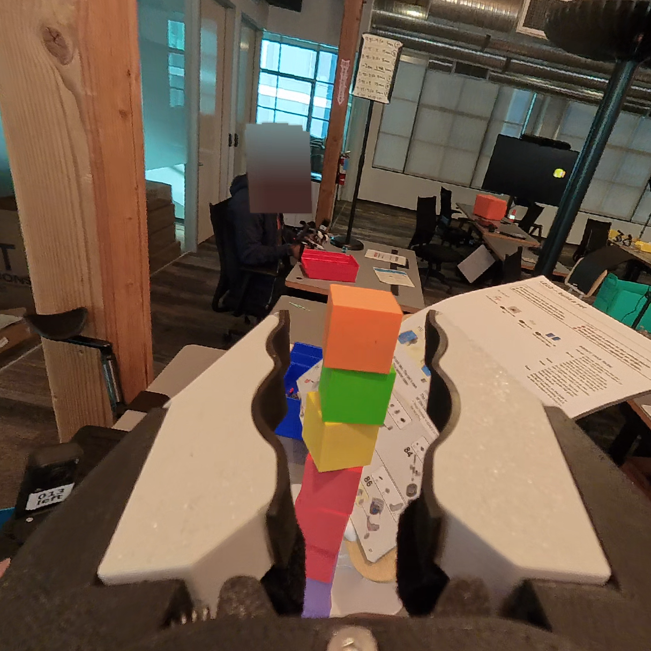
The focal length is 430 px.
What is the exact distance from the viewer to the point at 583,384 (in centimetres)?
44.1

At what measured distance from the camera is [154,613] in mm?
56

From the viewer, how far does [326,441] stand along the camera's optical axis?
0.566ft

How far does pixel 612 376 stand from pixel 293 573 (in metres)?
0.41

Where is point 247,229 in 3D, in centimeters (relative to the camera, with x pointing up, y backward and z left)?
(51.5, -249.7, 41.5)

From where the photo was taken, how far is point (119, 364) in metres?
1.06

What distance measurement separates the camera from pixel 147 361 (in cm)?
118.4

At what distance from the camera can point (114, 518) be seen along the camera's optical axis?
0.226 ft

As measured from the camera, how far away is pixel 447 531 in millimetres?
67

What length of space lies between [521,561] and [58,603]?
64mm

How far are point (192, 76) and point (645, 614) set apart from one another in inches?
194.02

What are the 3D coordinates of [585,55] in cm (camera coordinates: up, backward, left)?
(63.0, -102.7, -62.4)

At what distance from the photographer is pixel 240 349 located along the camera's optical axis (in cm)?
11.2

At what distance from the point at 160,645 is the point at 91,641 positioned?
0.01 metres

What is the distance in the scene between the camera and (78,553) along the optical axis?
6.4cm

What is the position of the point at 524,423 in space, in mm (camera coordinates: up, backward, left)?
(-21, -84, -41)
